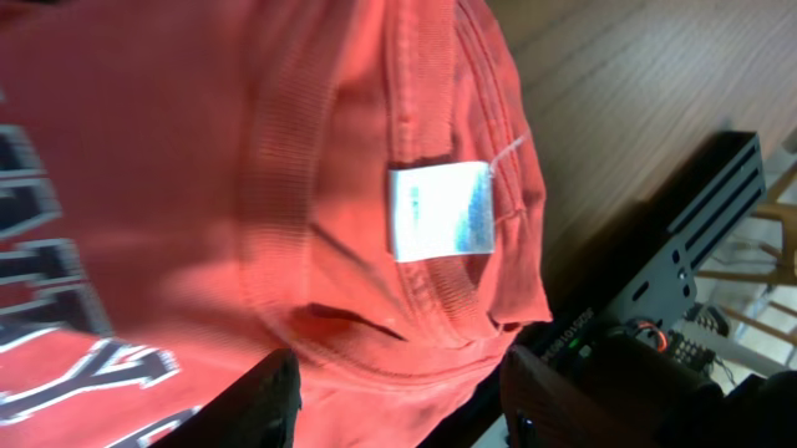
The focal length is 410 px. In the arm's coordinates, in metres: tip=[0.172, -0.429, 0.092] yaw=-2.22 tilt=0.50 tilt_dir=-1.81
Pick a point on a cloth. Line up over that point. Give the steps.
Cloth: at (137, 235)
Spot straight below the gripper: (333, 287)
Error right in the image ≈ -0.056 m
Error up in the image ≈ 0.022 m
Image right, in the arm's axes = (cos(yaw), sin(yaw)) = (cos(-2.22), sin(-2.22)) = (-0.605, -0.797)
Image up, in the arm's axes = (-sin(yaw), cos(yaw)) = (0.797, -0.605)
Move = error right · image right + error up · image up = -0.056 · (-0.605, -0.797) + 0.022 · (0.797, -0.605) = (0.051, 0.031) m
New position = tip + move = (0.172, -0.429) + (0.051, 0.031) = (0.223, -0.398) m
Length of the move = √(0.051² + 0.031²) = 0.060 m
Lined up already (within 0.02 m)? 0.060 ≥ 0.02, so no
